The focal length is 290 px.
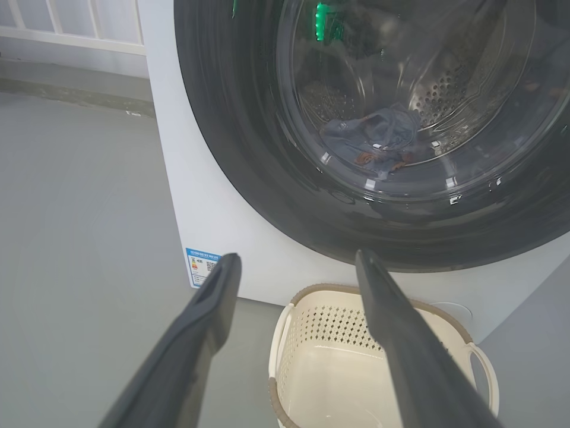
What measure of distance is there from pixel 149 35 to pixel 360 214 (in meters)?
0.302

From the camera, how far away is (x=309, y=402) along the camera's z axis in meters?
0.458

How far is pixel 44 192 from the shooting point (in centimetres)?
75.9

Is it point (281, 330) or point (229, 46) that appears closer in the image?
point (229, 46)

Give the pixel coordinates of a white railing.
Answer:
(45, 35)

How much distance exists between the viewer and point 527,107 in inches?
10.65

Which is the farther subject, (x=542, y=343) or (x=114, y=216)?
(x=114, y=216)

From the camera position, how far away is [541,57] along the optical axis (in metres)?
0.243

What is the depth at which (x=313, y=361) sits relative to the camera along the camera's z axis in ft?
1.663

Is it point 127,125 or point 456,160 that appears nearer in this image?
point 456,160

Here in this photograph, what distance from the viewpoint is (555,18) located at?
21.8 centimetres

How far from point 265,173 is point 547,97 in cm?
29.6

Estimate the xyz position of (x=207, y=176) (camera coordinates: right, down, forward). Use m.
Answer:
(-0.103, -0.050, 0.395)

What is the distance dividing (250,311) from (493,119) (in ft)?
1.619

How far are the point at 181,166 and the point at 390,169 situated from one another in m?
0.284

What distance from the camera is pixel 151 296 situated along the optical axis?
1.870 feet

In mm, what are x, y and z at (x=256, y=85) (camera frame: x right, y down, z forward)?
(-29, -135, 304)

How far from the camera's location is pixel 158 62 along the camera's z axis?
321mm
